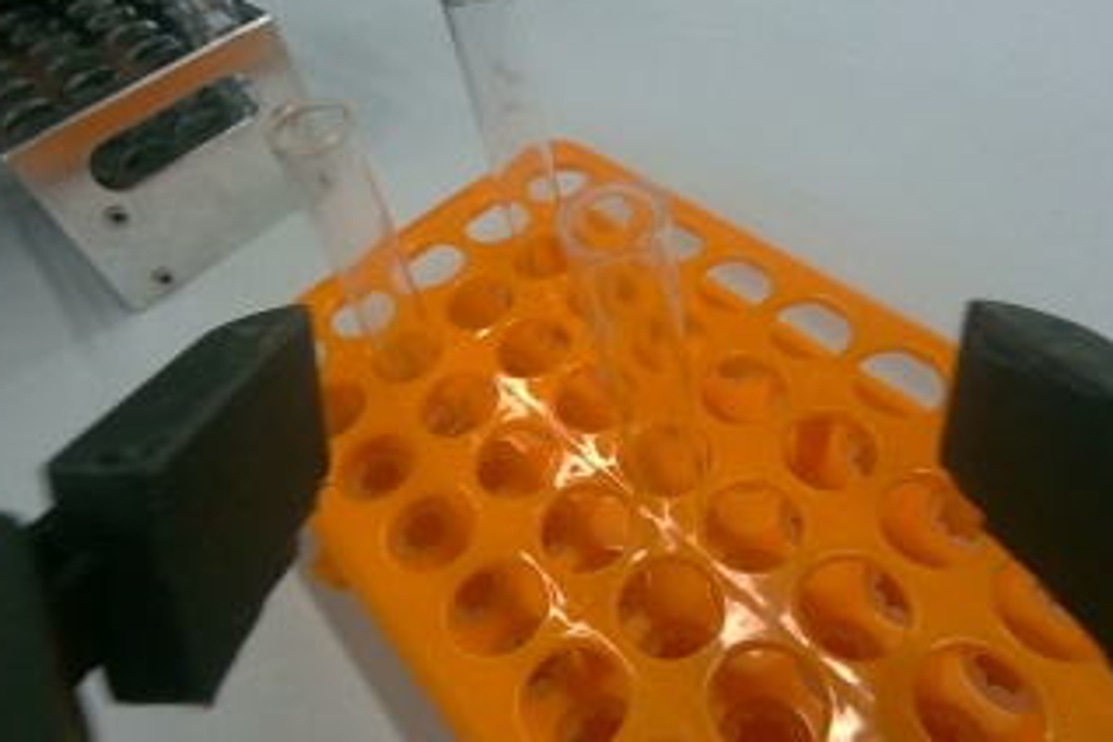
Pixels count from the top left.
For a narrow frame that holds only half the photo, left or right, which half should go in so the test tube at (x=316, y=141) is included?
A: left
B: right
Answer: A
Which thirds line could the test tube reach without crossing the centre of the frame: right or left?
A: right
B: left
Answer: B
If I flick the orange rack at (x=778, y=621) sideways toward whichever left-or-right border of the image is closest, does it go left or right?
A: right
B: left
Answer: A
Placing a thin print of this photo face down on a lightbox and looking down through the paper, which side would the orange rack at (x=778, y=621) appear on: right or left?
A: left
B: right
Answer: A
